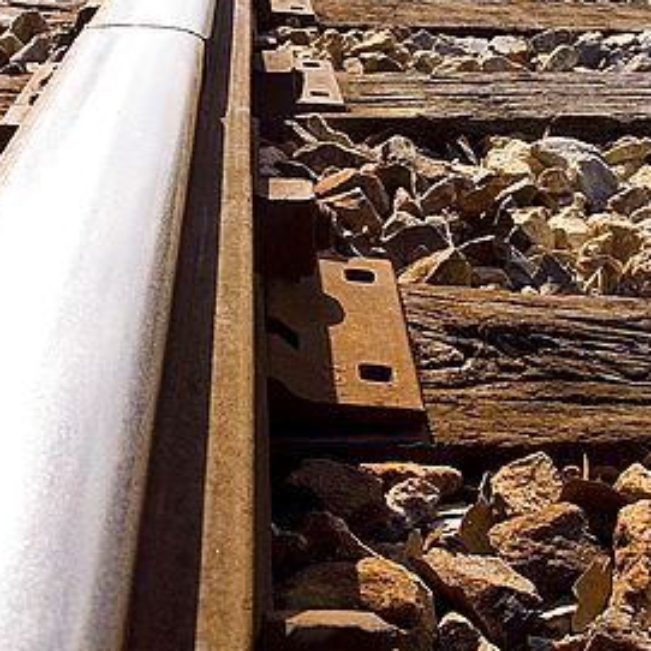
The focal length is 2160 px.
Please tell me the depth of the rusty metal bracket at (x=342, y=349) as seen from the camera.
roughly 112.0 centimeters
